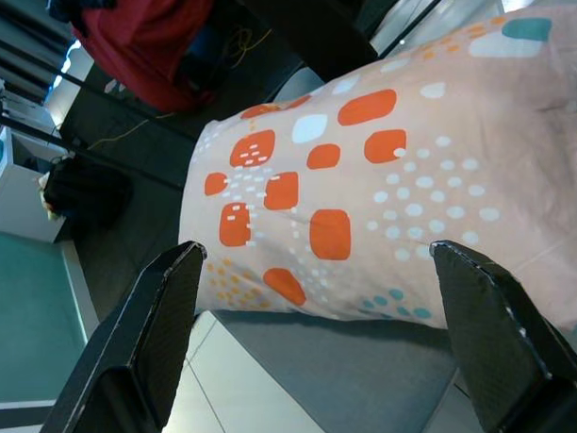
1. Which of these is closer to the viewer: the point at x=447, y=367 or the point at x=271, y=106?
The point at x=447, y=367
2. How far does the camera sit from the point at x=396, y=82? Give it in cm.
Around 50.0cm
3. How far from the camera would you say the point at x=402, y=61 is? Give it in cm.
Around 52.8cm
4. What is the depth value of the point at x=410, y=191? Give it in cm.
Around 42.4cm
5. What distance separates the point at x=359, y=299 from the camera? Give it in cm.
Around 46.7cm
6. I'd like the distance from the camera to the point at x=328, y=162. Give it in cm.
Around 50.4cm
